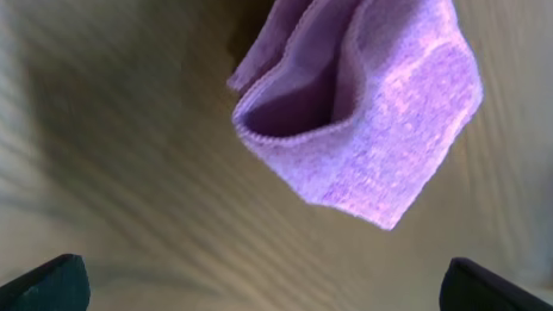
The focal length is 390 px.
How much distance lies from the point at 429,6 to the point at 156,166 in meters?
0.14

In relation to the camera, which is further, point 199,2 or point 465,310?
point 199,2

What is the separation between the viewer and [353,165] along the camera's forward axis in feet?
0.65

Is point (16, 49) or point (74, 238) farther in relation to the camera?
point (74, 238)

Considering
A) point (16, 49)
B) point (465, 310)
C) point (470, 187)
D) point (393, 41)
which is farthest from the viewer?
point (470, 187)

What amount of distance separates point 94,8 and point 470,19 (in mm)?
251

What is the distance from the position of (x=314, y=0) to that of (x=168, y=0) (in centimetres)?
6.0

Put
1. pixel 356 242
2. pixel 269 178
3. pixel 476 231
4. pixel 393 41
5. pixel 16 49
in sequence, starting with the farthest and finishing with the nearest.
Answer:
1. pixel 476 231
2. pixel 356 242
3. pixel 269 178
4. pixel 393 41
5. pixel 16 49

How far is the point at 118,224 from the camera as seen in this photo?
17.8cm

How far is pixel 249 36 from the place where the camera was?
0.601ft

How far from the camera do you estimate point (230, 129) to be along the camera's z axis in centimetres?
19.5

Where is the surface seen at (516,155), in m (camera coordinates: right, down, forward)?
(0.241, 0.000, 0.397)

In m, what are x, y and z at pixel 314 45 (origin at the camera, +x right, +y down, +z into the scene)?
(0.015, -0.043, 0.151)

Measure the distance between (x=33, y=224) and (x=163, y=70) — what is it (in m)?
0.08

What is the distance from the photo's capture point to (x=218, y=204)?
0.680 ft

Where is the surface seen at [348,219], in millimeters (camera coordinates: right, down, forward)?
(50, 45, 276)

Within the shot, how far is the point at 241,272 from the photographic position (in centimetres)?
23.4

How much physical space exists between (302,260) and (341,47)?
0.515 feet

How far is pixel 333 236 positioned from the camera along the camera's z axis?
272 mm

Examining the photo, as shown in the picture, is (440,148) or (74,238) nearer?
(74,238)

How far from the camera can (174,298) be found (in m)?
0.21

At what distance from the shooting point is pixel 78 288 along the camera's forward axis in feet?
0.30

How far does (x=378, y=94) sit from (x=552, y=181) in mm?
417
